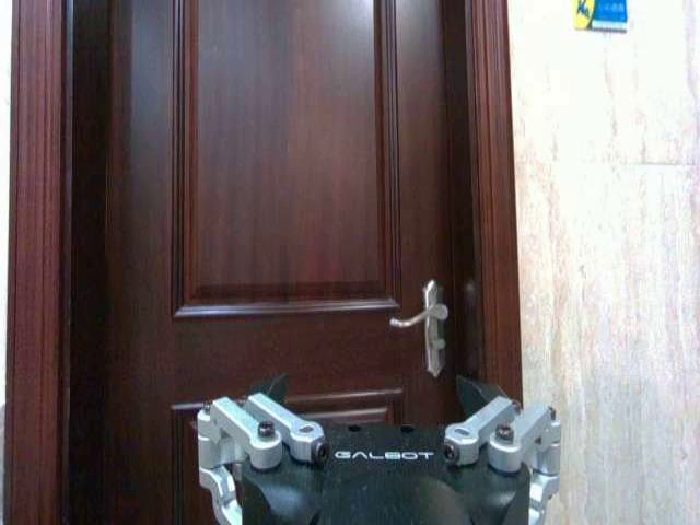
So how far away from us is the surface at (396, 468) in this picture (inches)? No need to be exact. Number only.
5
In this picture, how far from the camera is the surface at (77, 55) (inches)? No need to be exact. Number only.
23
How far into the scene is the surface at (369, 392), counting from the camera (inches)? No need to be exact. Number only.
28
If you measured from the camera, would the surface at (128, 92) or the surface at (22, 58) be closer?
surface at (22, 58)
Estimate the camera's range to the surface at (479, 88). In inches, please. No need to be exact. Number only.
26
Checking: how far is the surface at (128, 92) from the surface at (479, 88) (inches)? No need to be exact. Number only.
26
Depth estimate for the surface at (388, 362), please. In inches, please. No need to be exact. Number only.
28
If you measured straight from the surface at (77, 55) to the surface at (388, 362) with a ruler, what would you get (inches)? No need to be exact. Number only.
26
